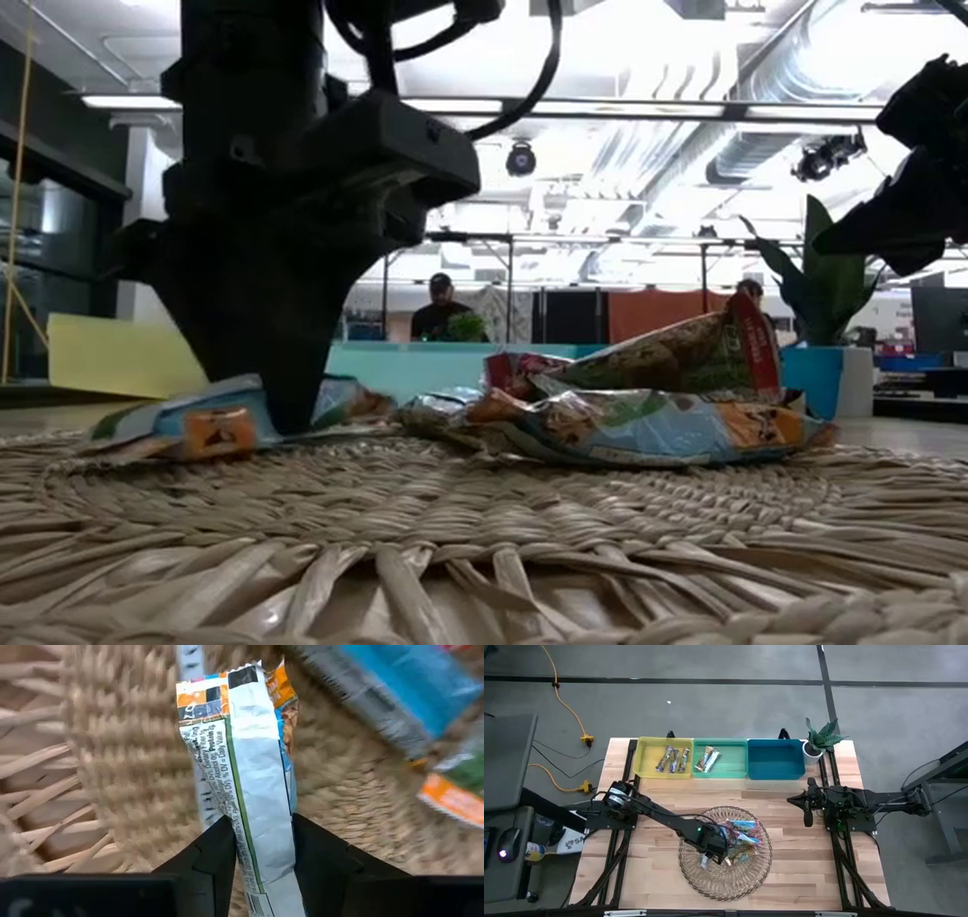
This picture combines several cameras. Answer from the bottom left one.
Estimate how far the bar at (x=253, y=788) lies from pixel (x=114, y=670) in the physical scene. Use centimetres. Taking depth into account, pixel (x=114, y=670) and the bar at (x=253, y=788) are 7.0 cm apart.
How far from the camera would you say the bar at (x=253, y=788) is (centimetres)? The bar at (x=253, y=788) appears at a camera distance of 8.6 cm.
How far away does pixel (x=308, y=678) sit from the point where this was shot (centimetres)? The estimated depth of pixel (x=308, y=678) from the camera is 10.3 cm.
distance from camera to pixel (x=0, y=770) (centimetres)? The distance between the camera and pixel (x=0, y=770) comes out to 9.8 cm.
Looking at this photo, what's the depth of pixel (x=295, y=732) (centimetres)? Measured from the camera, pixel (x=295, y=732) is 10.9 cm away.
